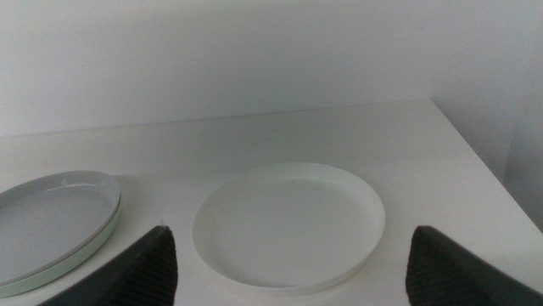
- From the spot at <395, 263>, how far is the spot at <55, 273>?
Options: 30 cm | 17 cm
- 30 cm
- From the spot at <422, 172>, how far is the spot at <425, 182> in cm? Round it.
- 2 cm
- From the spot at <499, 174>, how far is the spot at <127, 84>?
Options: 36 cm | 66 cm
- 66 cm
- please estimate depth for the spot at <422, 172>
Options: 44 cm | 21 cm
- 44 cm
